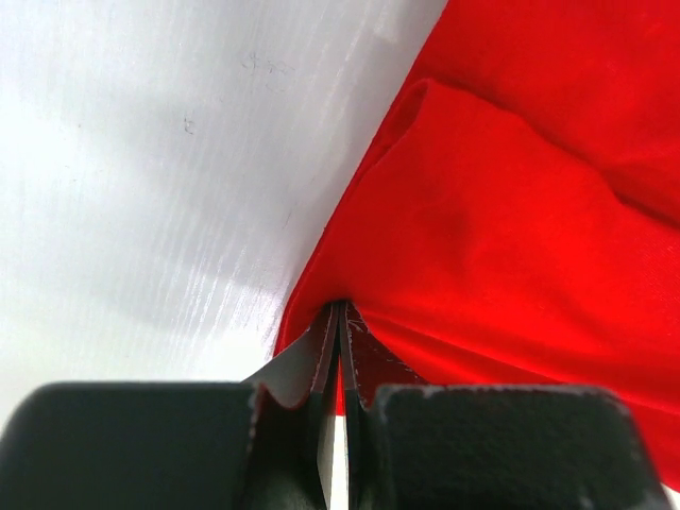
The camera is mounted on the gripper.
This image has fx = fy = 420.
Q1. Quick one: point x=141, y=342 nearer the lens than point x=465, y=40?
A. No B. Yes
A1. A.

Q2. In this picture, how far from the camera is point x=485, y=66?
A. 22.0 centimetres B. 94.4 centimetres C. 45.5 centimetres D. 10.6 centimetres
A2. D.

Q3. How far from point x=485, y=203 is point x=485, y=66?
A. 16.9 centimetres B. 3.8 centimetres C. 8.0 centimetres
A3. B.

Q4. How far away does point x=492, y=66 sit from the point where this was shot?
A. 10.6 centimetres B. 6.2 centimetres
A4. A.

Q5. how far apart point x=492, y=66 and point x=465, y=40
A5. 1.0 centimetres

Q6. Find the depth of point x=646, y=218.
A. 12.4 centimetres B. 26.4 centimetres
A6. A.

Q7. What depth would a depth sensor at the camera report for point x=494, y=109?
A. 22.4 centimetres B. 11.1 centimetres C. 45.2 centimetres
A7. B.

